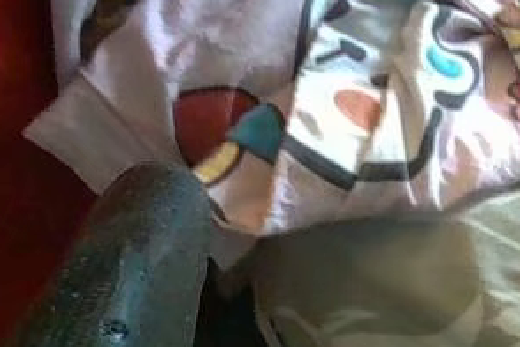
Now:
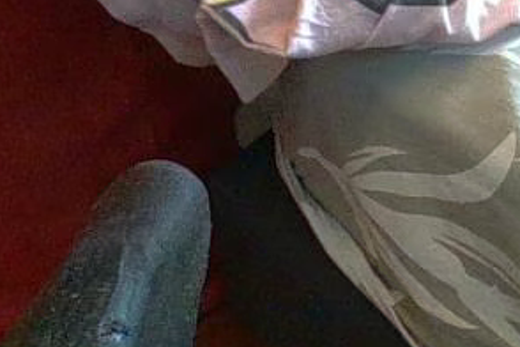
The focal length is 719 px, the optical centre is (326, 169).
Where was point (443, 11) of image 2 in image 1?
[406, 185]
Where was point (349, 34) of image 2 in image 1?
[319, 211]
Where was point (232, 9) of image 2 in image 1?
[209, 191]
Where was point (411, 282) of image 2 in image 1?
out of view
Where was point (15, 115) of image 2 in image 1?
out of view
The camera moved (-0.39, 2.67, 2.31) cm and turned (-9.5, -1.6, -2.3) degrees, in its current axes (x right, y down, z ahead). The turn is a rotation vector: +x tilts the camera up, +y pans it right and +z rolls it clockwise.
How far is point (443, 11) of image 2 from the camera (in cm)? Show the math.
Match in image 1: (406, 185)
Lens distortion: small
Corrected for the turn = (406, 185) rotated by (9.5, 1.6, 2.3) degrees = (429, 69)
Shift in y = 69 − 11 = 58 px
Pixels from centre = 69 − 169 = -100 px
Depth = (focal length × move down − pixels from centre × move ahead) / shift = (719 × 2.67 − (-100) × 2.31) / 58 = (1919.73 − (-231)) / 58 = 2150.73 / 58 = 37.1 cm
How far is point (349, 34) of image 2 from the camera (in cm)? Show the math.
Match in image 1: (319, 211)
Lens distortion: small
Corrected for the turn = (319, 211) rotated by (9.5, 1.6, 2.3) degrees = (340, 92)
Shift in y = 92 − 34 = 58 px
Pixels from centre = 92 − 169 = -77 px
Depth = (focal length × move down − pixels from centre × move ahead) / shift = (719 × 2.67 − (-77) × 2.31) / 58 = (1919.73 − (-177.87)) / 58 = 2097.6 / 58 = 36.2 cm
